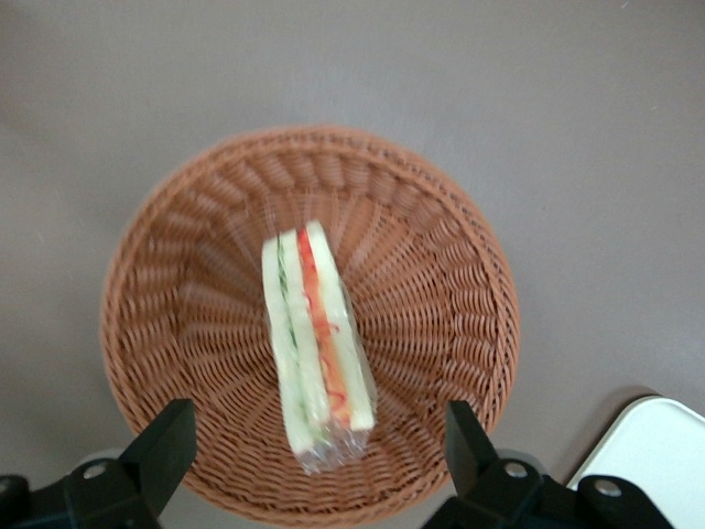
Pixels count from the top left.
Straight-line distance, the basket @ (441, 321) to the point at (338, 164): 143 millimeters.
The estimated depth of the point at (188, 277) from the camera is 330 millimeters.
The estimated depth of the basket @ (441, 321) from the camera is 335 millimeters.
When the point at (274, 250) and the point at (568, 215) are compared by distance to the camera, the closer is the point at (274, 250).
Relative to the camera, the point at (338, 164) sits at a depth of 300 millimeters.
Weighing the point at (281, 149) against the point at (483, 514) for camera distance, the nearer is the point at (483, 514).
